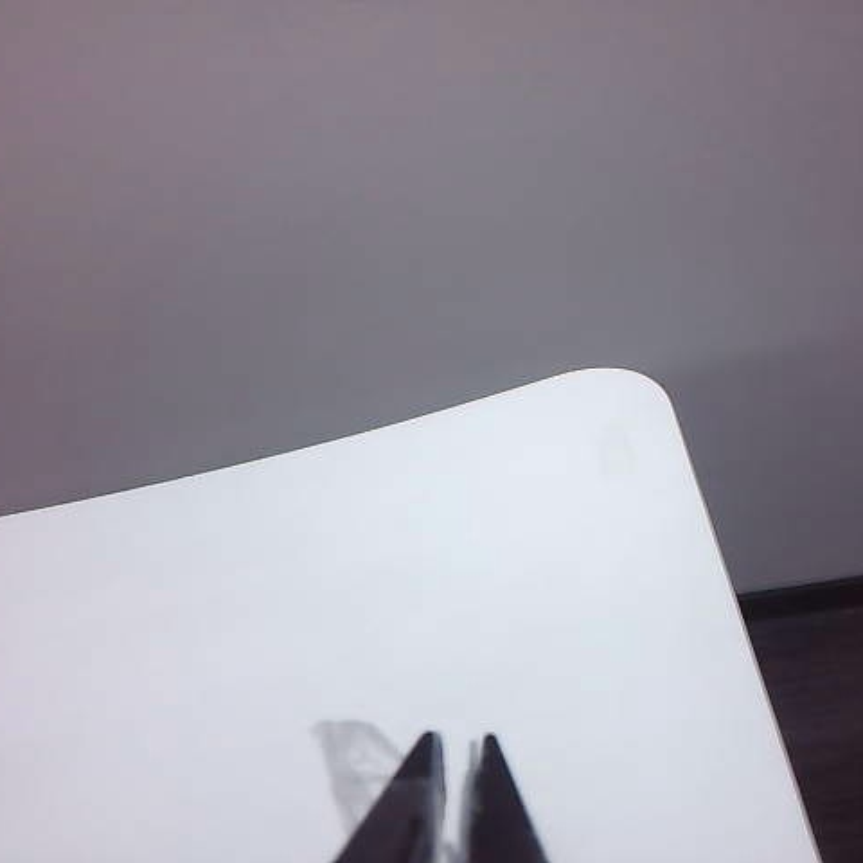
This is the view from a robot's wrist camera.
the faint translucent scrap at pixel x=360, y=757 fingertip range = 26.4 cm.
